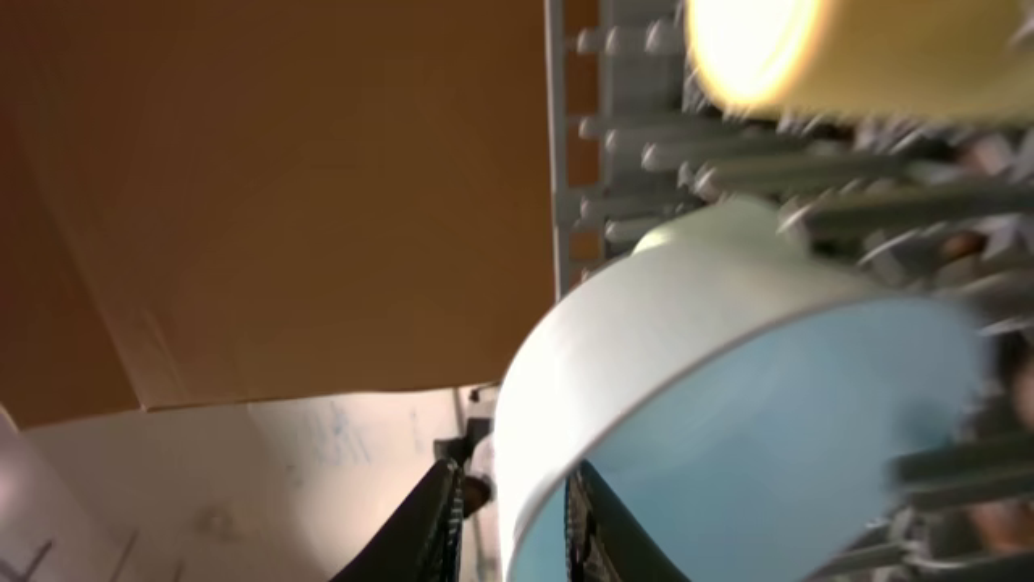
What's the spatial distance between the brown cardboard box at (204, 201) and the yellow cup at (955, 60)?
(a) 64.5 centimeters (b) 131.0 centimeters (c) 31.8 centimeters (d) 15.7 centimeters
a
